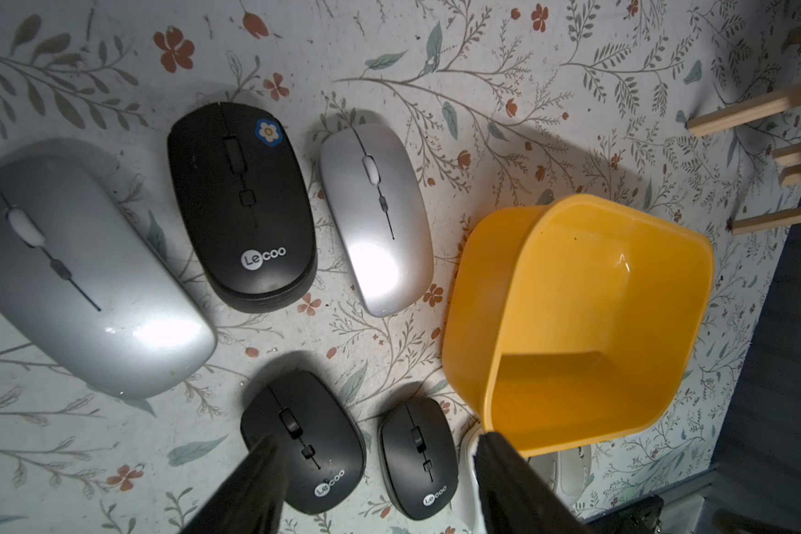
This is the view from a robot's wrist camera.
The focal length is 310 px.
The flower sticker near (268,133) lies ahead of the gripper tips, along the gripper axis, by 0.10 m.
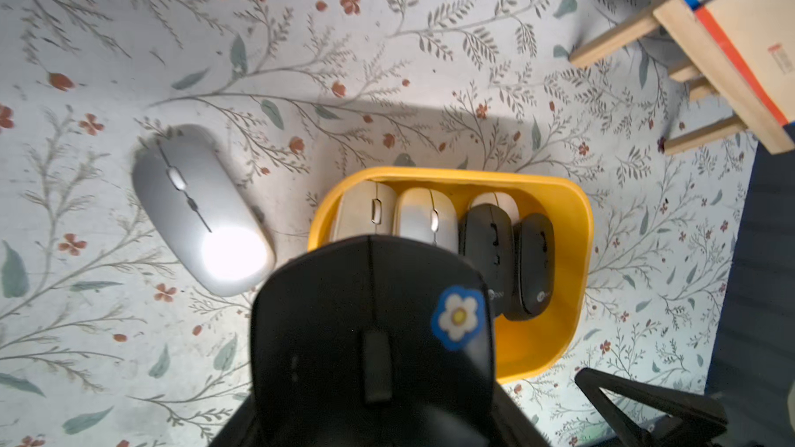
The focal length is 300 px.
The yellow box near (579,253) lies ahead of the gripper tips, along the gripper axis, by 0.16 m.
